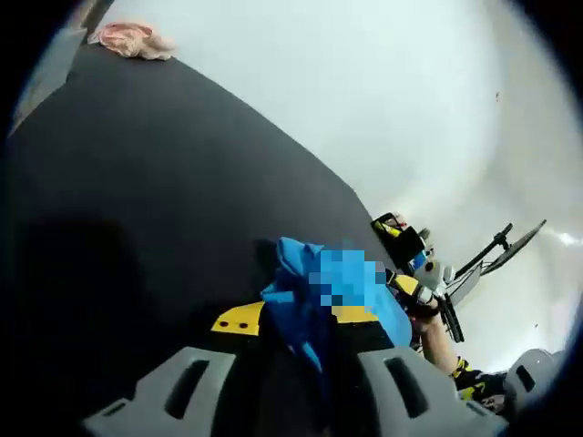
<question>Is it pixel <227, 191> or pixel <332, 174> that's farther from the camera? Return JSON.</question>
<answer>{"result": "pixel <332, 174>"}</answer>
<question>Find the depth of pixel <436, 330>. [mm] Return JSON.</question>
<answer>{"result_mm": 290}</answer>
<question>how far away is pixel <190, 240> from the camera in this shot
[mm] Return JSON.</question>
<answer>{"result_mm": 113}</answer>
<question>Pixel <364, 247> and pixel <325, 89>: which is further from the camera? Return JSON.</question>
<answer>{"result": "pixel <325, 89>"}</answer>
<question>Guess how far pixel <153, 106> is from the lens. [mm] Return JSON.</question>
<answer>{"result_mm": 153}</answer>
